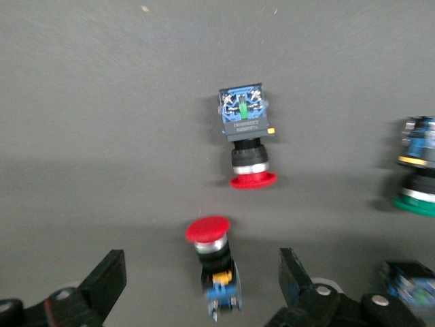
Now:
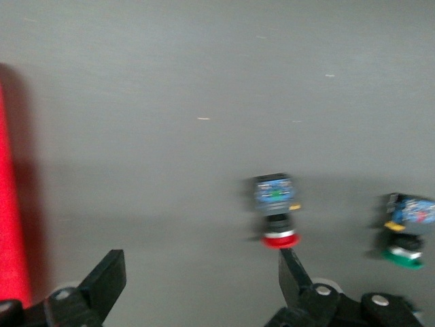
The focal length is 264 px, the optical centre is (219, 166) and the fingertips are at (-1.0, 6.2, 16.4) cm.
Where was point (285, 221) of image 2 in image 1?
[257, 150]
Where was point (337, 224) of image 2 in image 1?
[333, 162]
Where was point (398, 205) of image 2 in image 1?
[418, 131]
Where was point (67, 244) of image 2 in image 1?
out of view
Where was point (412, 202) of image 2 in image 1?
out of view
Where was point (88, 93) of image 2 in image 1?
out of view
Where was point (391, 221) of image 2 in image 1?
[408, 155]
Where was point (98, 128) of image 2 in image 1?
out of view
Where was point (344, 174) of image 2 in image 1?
[341, 89]
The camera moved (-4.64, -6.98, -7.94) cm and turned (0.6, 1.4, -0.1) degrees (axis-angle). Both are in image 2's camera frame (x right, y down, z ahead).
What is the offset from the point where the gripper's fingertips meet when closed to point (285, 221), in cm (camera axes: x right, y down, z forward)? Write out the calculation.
In image 1: (257, 150)
Lens distortion: small
Corrected for the turn = (257, 150) rotated by (-0.6, -1.4, 0.1) degrees = (250, 153)
Shift in y = 153 − 221 = -68 px
Pixels from centre = 153 − 166 = -13 px
Depth = (focal length × move down − pixels from centre × move ahead) ÷ shift = (264 × (-6.98) − (-13) × (-7.94)) ÷ (-68) = (-1842.72 − 103.22) ÷ (-68) = -1945.94 ÷ (-68) = 28.6 cm
Right of the camera = (x − centre x) × depth ÷ focal length = (285 − 219) × 28.6 ÷ 264 = 7.2 cm
Down from the camera = (y − centre y) × depth ÷ focal length = (221 − 166) × 28.6 ÷ 264 = 6.0 cm
From the fingertips = (right, down, depth) − fingertips = (7.2, 6.0, 28.6) − (-1.0, 6.2, 16.4) = (8.2, -0.2, 12.2) cm
Between the fingers? no
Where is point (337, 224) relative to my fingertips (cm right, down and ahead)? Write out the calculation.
In image 1: (333, 162)
Lens distortion: small
Corrected for the turn = (333, 162) rotated by (-0.6, -1.4, 0.1) degrees = (325, 165)
Shift in y = 165 − 224 = -59 px
Pixels from centre = 165 − 166 = -1 px
Depth = (focal length × move down − pixels from centre × move ahead) ÷ shift = (264 × (-6.98) − (-1) × (-7.94)) ÷ (-59) = (-1842.72 − 7.94) ÷ (-59) = -1850.66 ÷ (-59) = 31.4 cm
Right of the camera = (x − centre x) × depth ÷ focal length = (337 − 219) × 31.4 ÷ 264 = 14.0 cm
Down from the camera = (y − centre y) × depth ÷ focal length = (224 − 166) × 31.4 ÷ 264 = 6.9 cm
From the fingertips = (right, down, depth) − fingertips = (14.0, 6.9, 31.4) − (-1.0, 6.2, 16.4) = (15.0, 0.7, 15.0) cm
Between the fingers? no
